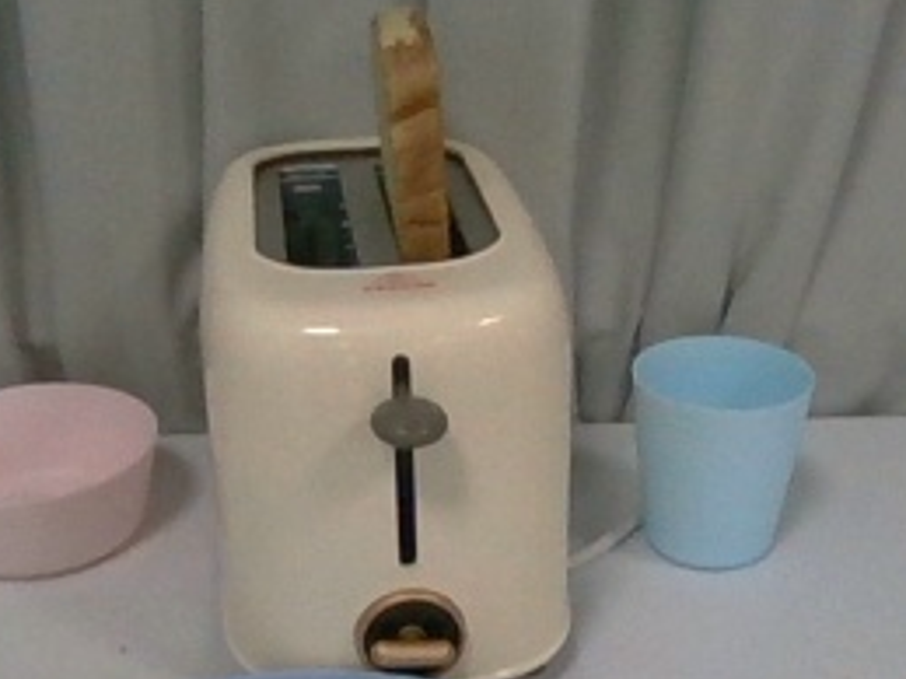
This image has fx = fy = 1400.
Setting something down next to the light blue cup but not between the cream toaster and the light blue cup, which side of the light blue cup should it go, right or left?
Answer:
right
Tallying items from right to left across the image, does the light blue cup get tallied before the cream toaster?
Answer:
yes
